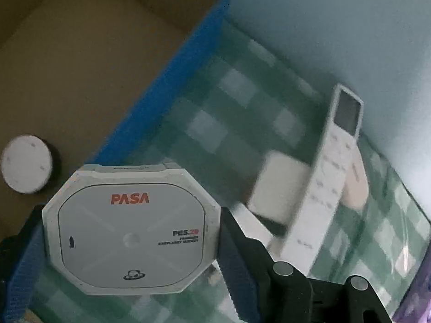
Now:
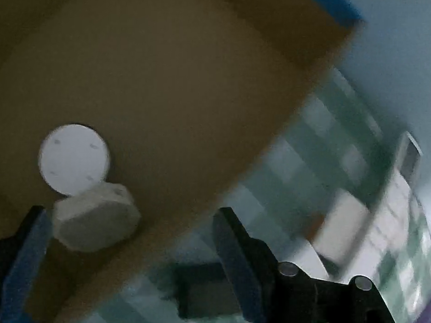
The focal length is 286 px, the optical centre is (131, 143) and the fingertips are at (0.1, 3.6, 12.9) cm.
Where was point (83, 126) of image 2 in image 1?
[32, 135]
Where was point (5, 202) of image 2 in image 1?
out of view
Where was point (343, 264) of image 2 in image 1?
[286, 223]
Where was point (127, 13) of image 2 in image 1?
[57, 33]
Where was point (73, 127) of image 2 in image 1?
[24, 137]
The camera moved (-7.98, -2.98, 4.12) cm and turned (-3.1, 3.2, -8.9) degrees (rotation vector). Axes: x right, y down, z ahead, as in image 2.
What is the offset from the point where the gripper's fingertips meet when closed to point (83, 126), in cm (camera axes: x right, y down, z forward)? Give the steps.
Same point in image 1: (32, 135)
Lens distortion: too large to triangulate
Depth: about 22.2 cm
Right of the camera = (x - centre x) * depth / focal length = (83 - 131) * 22.2 / 286 = -3.7 cm
Down from the camera = (y - centre y) * depth / focal length = (126 - 143) * 22.2 / 286 = -1.3 cm
From the fingertips = (right, down, depth) - fingertips = (-3.7, -1.3, 22.2) - (0.1, 3.6, 12.9) = (-3.8, -4.9, 9.3) cm
Between the fingers? no
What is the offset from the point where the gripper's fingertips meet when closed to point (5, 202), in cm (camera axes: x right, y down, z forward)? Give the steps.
Same point in image 1: out of view, so can't triangulate
Depth: about 23.4 cm
Right of the camera: about -11.3 cm
Down from the camera: about 5.3 cm
From the fingertips = (right, down, depth) - fingertips = (-11.3, 5.3, 23.4) - (0.1, 3.6, 12.9) = (-11.4, 1.7, 10.5) cm
Between the fingers? no
